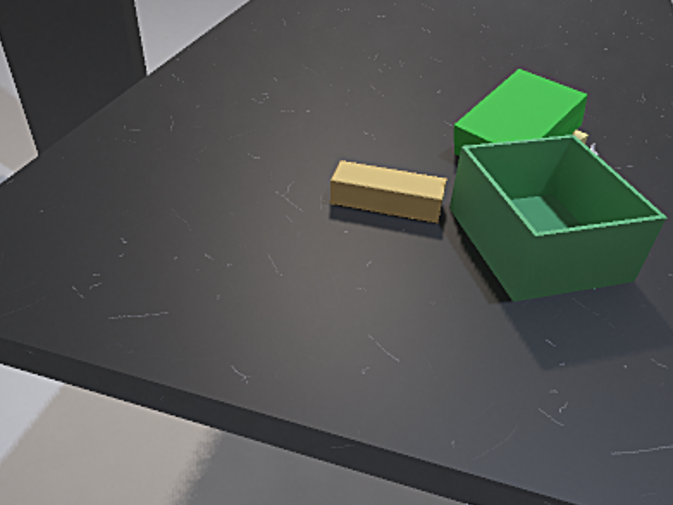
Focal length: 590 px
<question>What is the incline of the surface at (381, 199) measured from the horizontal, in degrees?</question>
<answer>89 degrees</answer>
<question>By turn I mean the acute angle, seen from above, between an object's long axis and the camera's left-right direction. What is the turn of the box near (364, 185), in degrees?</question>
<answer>14 degrees</answer>
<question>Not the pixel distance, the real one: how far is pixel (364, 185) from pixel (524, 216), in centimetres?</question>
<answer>14 centimeters</answer>
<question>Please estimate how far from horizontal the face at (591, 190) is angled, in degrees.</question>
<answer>90 degrees</answer>
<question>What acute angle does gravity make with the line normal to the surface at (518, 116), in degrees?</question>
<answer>17 degrees</answer>
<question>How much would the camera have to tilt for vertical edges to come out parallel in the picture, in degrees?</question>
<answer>40 degrees</answer>
